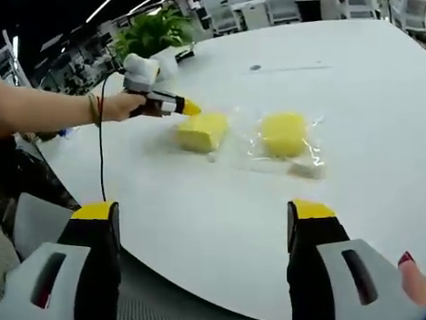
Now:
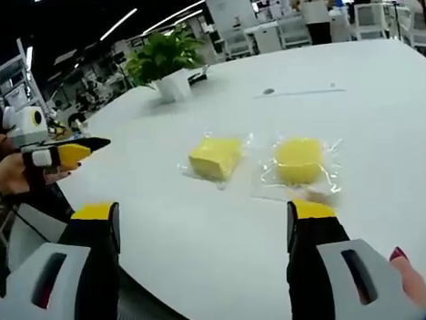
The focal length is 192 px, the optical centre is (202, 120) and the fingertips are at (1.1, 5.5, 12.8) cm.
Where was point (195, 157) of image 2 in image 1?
[184, 131]
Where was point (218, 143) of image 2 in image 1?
[205, 118]
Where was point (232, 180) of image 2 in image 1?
[220, 154]
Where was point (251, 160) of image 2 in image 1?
[238, 134]
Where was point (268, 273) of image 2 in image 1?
[261, 248]
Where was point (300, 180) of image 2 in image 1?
[285, 154]
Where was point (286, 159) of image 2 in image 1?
[271, 133]
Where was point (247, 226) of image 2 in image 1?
[235, 198]
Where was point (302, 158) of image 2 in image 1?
[287, 132]
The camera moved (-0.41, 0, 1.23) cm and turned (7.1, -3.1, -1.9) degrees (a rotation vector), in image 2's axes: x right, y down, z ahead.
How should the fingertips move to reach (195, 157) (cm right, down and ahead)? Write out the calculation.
Match in image 1: (184, 131)
Lens distortion: small
Without the rotation = (184, 131) rotated by (-7.1, 3.1, 1.9) degrees = (194, 155)
Shift in y = 155 - 157 = -2 px, too small to triangulate
Depth by eye ≈ 36.6 cm
Right of the camera ≈ -1.4 cm
Down from the camera ≈ 7.2 cm
Offset = (right, down, depth) - fingertips = (-1.4, 7.2, 36.6) - (1.1, 5.5, 12.8) = (-2.5, 1.7, 23.8) cm
Would the fingertips close on that exact spot? no
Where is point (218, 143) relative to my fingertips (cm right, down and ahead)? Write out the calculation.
Match in image 1: (205, 118)
Lens distortion: small
Without the rotation = (205, 118) rotated by (-7.1, 3.1, 1.9) degrees = (215, 142)
Shift in x = 215 - 218 = -3 px, too small to triangulate
Depth by eye ≈ 37.9 cm
Right of the camera ≈ 3.0 cm
Down from the camera ≈ 4.6 cm
Offset = (right, down, depth) - fingertips = (3.0, 4.6, 37.9) - (1.1, 5.5, 12.8) = (1.9, -0.9, 25.1) cm
Would the fingertips close on that exact spot? no
